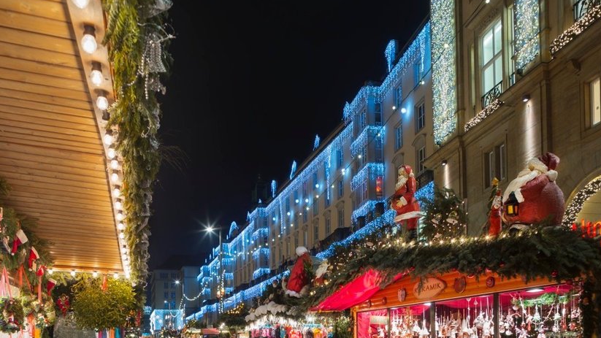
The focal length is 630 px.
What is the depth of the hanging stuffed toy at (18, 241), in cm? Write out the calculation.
Endpoints: (27, 236), (11, 252)
Real size ≈ 27.6 cm
Size in pixels = √((27 - 11)² + (252 - 236)²) = 23 px
Distance = focal length × real size / size in pixels = 630 × 27.6 / 23 = 756.0 cm
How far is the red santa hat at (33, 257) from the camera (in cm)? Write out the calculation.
Endpoints: (34, 246), (30, 268)
Real size ≈ 30.3 cm
Size in pixels = √((34 - 30)² + (268 - 246)²) = 22 px
Distance = focal length × real size / size in pixels = 630 × 30.3 / 22 = 867.7 cm
